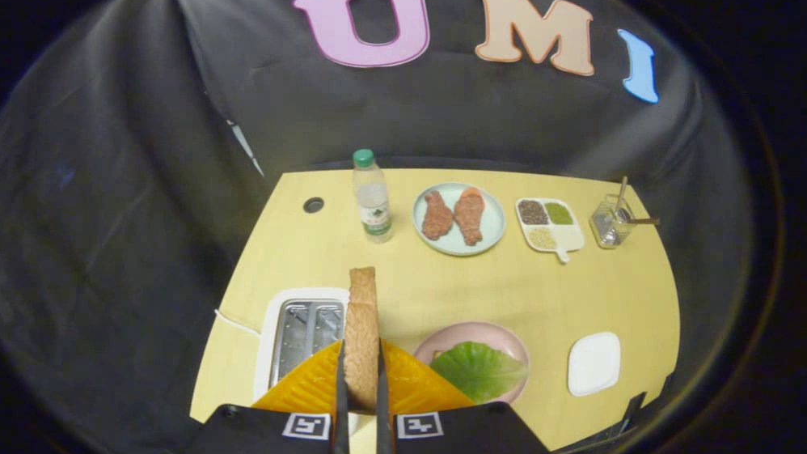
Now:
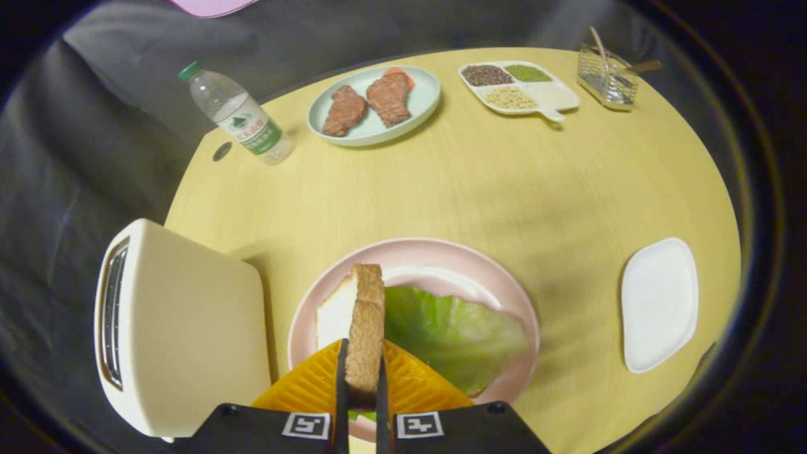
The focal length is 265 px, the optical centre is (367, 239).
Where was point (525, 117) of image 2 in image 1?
[547, 254]
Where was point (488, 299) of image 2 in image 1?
[508, 353]
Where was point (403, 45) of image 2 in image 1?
[479, 153]
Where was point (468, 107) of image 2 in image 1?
[516, 240]
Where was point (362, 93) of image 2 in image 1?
[450, 206]
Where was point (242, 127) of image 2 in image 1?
[377, 216]
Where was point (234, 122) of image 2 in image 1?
[375, 212]
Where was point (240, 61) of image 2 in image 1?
[345, 123]
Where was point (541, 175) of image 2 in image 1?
[544, 295]
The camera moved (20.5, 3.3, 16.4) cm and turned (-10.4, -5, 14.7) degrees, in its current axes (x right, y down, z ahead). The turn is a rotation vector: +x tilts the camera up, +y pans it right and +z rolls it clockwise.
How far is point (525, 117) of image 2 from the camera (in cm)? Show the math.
Match in image 1: (547, 254)
Lens distortion: too large to triangulate
Estimated depth ≈ 27.0 cm
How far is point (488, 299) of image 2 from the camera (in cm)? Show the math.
Match in image 1: (508, 353)
Lens distortion: too large to triangulate
Estimated depth ≈ 19.4 cm
